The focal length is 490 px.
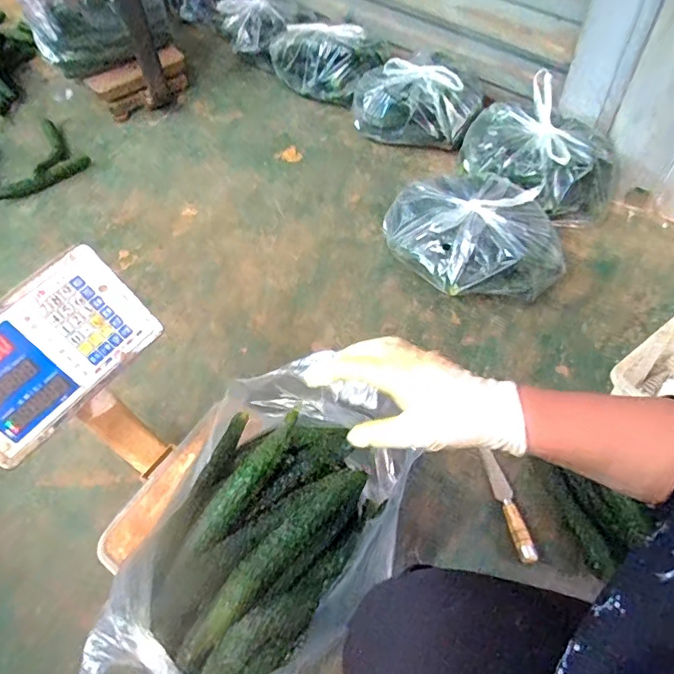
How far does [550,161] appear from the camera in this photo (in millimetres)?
1020

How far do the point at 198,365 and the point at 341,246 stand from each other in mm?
424

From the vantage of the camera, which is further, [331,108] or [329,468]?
[331,108]

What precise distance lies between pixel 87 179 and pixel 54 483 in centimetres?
86.3

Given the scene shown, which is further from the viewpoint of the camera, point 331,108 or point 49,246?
point 331,108

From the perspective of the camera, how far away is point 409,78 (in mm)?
1235

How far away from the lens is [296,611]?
0.543 m

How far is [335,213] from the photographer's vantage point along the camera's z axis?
4.024 ft

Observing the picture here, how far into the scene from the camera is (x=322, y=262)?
111.0 cm

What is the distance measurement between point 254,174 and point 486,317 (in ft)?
2.414

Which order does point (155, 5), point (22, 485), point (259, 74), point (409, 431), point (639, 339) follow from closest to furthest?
point (409, 431)
point (22, 485)
point (639, 339)
point (155, 5)
point (259, 74)

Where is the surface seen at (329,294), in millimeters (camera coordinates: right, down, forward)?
(-17, -91, 1055)

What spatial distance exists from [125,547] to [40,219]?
3.092 ft

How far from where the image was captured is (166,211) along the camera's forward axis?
123.8cm

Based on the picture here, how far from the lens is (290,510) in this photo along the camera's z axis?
599mm

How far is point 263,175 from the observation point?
131.9 cm

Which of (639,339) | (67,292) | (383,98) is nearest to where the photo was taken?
(67,292)

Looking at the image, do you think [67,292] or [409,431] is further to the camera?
[67,292]

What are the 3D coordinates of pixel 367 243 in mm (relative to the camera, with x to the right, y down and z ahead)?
(70, -213, 1122)

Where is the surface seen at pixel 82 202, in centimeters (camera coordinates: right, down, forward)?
(-67.5, -35.7, 130.2)

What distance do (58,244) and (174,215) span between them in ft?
0.931

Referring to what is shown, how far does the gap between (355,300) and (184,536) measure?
1.967 ft

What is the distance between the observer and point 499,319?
3.250ft
